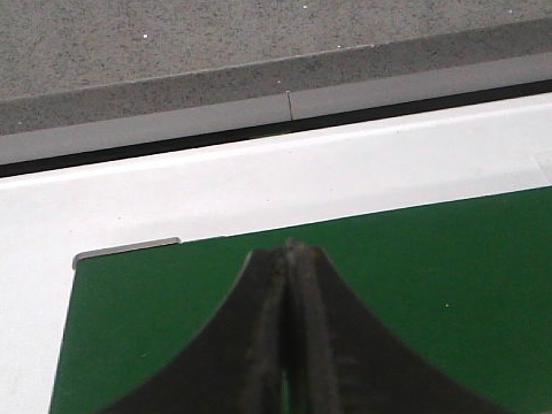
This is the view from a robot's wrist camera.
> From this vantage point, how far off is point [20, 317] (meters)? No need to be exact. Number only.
0.47
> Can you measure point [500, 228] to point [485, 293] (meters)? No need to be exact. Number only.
0.05
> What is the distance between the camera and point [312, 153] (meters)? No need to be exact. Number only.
0.55
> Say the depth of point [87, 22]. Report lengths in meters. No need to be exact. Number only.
0.57
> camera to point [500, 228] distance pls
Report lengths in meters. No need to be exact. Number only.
0.39
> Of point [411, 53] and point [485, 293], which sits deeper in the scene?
point [411, 53]
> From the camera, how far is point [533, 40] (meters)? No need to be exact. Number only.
0.50
